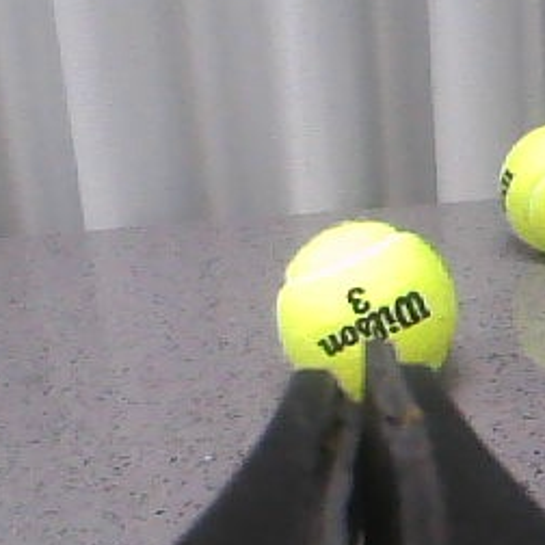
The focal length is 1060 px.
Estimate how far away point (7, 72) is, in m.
0.67
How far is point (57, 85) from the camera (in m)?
0.67
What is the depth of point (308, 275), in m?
0.38
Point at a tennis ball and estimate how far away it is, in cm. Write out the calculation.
Location: (366, 280)
Edge pixels: (282, 339), (448, 270)
Span in pixels = √((448 − 282)² + (339 − 270)²) = 180 px
Actual span ≈ 6.6 cm
Depth = focal length × actual span ÷ span in pixels = 1060 × 6.6 ÷ 180 = 38.9 cm
